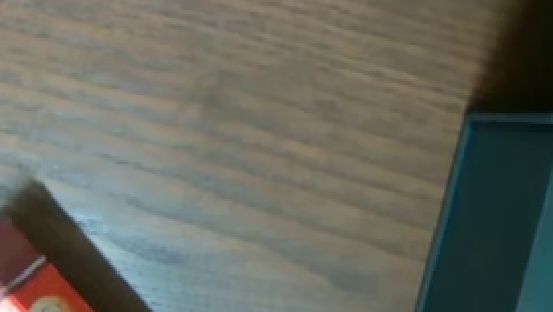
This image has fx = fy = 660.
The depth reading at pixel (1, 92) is 10.8 inches.
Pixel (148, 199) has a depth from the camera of 11.1 inches.
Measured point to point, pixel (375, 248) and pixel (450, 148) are 2.2 inches apart.
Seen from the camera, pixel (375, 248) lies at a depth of 11.4 inches.
